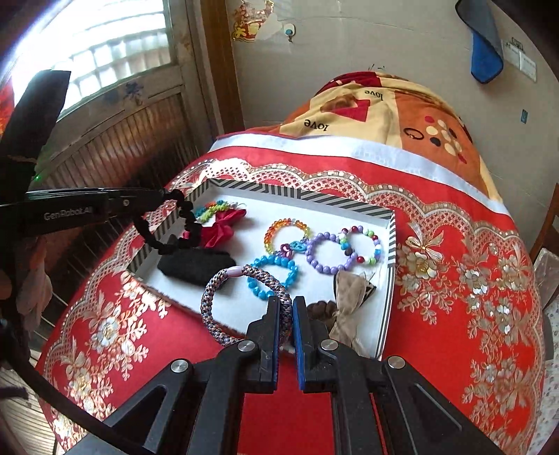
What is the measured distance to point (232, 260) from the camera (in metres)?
0.266

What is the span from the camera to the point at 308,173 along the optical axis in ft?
1.182

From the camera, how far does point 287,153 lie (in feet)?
1.295

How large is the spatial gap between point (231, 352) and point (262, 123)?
2.709 feet

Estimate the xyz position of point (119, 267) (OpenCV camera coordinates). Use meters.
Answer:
(-0.281, 0.033, 0.297)

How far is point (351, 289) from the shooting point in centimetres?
21.1

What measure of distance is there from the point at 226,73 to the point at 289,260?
0.711 m

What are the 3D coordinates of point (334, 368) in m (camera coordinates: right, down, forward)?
(0.019, 0.044, 0.069)

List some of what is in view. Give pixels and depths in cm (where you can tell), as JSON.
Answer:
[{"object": "beige bow", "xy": [349, 298], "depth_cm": 20.5}, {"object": "black pouch", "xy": [196, 265], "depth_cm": 25.0}, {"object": "black hair tie", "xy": [162, 247]}, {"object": "grey braided ring bracelet", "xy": [223, 280]}]

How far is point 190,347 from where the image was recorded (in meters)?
0.211

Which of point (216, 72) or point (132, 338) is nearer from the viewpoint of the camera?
point (132, 338)

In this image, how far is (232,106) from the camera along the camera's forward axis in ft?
2.134

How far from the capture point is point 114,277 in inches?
11.17

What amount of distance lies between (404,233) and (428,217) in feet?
0.193

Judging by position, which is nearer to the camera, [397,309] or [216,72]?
[397,309]

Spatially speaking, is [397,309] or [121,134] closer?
[397,309]

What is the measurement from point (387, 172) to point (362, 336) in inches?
10.81

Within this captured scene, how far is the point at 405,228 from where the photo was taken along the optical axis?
0.296 metres
